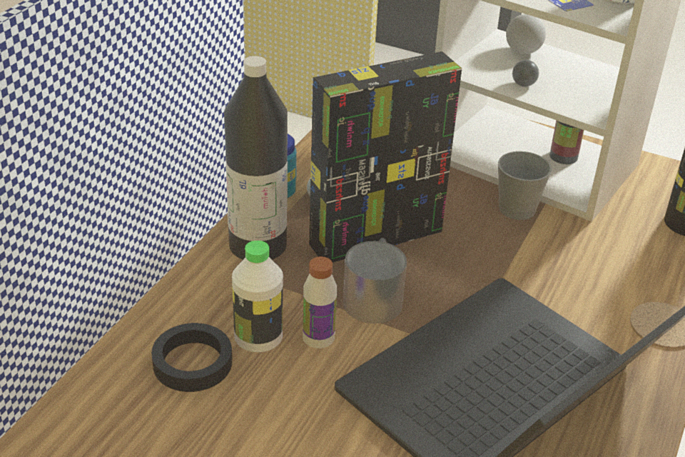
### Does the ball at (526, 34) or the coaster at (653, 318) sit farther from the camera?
ball

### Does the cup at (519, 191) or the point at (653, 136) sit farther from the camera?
point at (653, 136)

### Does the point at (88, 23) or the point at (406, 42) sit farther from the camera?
point at (406, 42)

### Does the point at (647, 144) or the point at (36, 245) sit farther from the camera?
point at (647, 144)

